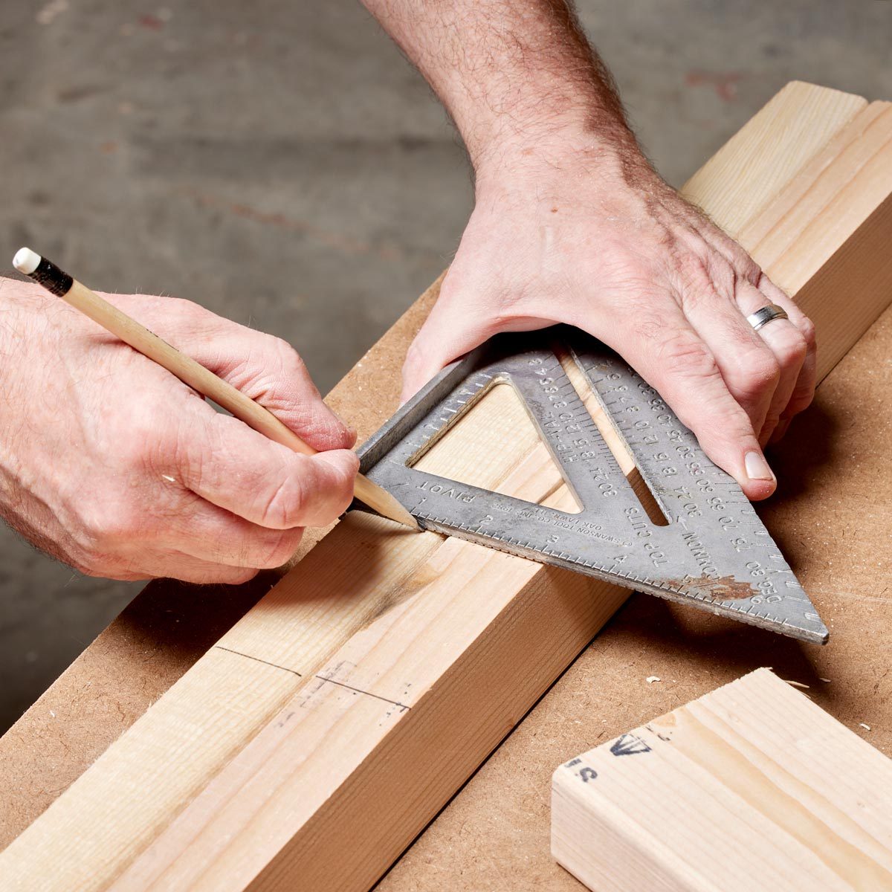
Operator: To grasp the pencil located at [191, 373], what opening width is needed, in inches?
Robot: It measures about 0.3 in.
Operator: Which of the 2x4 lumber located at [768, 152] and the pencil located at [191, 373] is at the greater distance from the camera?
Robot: The 2x4 lumber, I'd say.
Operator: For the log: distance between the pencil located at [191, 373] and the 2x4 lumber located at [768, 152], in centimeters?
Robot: 34.3 cm or so.
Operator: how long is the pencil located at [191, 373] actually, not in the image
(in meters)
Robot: Around 0.166 m, longest side.
